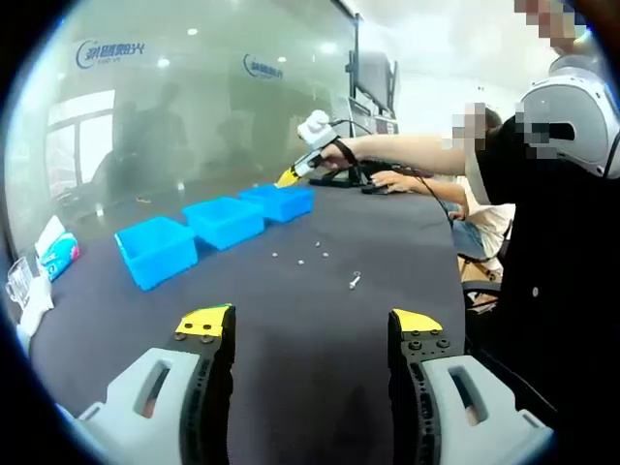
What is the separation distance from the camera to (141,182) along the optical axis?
0.40 m

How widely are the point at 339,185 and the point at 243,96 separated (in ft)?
1.70

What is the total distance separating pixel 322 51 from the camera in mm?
901

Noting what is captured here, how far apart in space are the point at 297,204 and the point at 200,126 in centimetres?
42.8

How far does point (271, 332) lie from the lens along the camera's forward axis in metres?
0.17

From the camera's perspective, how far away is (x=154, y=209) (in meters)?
0.46

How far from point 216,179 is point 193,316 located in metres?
0.65

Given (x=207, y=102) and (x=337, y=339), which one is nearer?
(x=337, y=339)

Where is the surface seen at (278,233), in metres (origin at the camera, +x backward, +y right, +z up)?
(-0.388, -0.072, -0.017)

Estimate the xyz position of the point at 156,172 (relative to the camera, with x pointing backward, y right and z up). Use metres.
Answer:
(-0.437, -0.450, 0.147)

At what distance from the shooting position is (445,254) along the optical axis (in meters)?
0.30

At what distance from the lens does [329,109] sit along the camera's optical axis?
1.10 m

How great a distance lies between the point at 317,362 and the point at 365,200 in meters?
0.55

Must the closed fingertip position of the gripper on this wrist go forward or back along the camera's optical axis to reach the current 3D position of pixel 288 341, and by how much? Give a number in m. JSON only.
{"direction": "forward", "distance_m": 0.040}

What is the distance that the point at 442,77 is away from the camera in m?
1.45

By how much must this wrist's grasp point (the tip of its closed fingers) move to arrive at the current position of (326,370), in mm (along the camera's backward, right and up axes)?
(-12, 11, -67)

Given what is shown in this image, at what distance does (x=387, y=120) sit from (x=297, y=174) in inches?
52.77

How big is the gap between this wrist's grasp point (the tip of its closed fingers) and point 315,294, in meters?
0.11

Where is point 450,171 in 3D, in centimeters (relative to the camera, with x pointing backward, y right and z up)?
(-32.4, 25.9, 10.2)

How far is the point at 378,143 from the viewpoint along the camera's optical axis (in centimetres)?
39.4

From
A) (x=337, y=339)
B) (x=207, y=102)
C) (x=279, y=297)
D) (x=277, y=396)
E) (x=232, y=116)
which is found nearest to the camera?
(x=277, y=396)

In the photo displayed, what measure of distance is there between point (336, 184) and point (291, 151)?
29.0 cm

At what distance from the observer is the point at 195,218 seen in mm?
338

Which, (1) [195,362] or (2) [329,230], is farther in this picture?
(2) [329,230]

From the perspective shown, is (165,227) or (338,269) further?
(165,227)

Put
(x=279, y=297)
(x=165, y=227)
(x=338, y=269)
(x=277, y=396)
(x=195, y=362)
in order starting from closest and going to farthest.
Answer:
1. (x=195, y=362)
2. (x=277, y=396)
3. (x=279, y=297)
4. (x=338, y=269)
5. (x=165, y=227)

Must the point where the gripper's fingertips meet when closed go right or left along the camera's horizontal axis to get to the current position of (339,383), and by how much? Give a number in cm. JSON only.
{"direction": "right", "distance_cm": 2.1}
